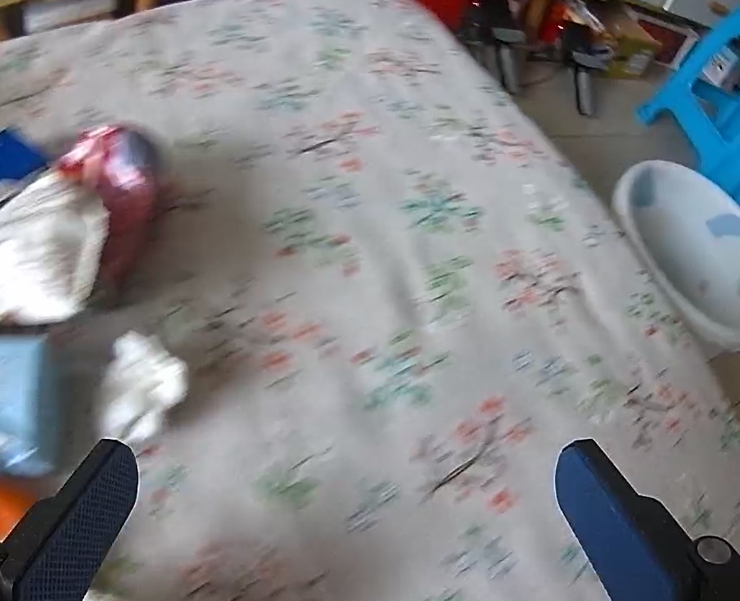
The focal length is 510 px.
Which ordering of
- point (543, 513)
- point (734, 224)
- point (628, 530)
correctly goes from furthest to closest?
point (734, 224) > point (543, 513) > point (628, 530)

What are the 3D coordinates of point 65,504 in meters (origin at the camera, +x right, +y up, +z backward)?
(-0.055, -0.038, -0.073)

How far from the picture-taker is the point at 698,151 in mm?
867

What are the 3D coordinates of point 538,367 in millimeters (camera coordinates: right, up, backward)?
(85, -34, -242)

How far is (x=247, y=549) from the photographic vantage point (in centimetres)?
17.3

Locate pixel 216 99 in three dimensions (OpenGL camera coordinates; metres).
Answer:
(-0.098, 0.130, -0.294)

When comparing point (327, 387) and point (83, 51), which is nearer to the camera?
point (327, 387)

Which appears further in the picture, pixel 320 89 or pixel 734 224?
pixel 734 224

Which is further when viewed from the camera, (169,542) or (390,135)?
(390,135)

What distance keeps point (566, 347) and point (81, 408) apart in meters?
0.238

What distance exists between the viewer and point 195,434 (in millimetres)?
192

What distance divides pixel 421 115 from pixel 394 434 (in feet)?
0.714

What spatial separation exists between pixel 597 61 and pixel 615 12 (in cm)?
29.5

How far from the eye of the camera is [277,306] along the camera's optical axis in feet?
0.755

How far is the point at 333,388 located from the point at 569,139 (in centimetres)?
87.9

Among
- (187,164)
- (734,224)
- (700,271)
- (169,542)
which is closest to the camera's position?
(169,542)

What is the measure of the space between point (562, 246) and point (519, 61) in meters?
0.837

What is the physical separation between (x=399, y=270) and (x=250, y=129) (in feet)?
0.419

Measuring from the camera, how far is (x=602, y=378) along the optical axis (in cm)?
24.6

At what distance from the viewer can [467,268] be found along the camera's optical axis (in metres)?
0.265

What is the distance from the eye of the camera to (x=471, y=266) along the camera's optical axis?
0.266 meters

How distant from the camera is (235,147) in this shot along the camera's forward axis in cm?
27.5

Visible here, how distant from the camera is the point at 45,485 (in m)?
0.163
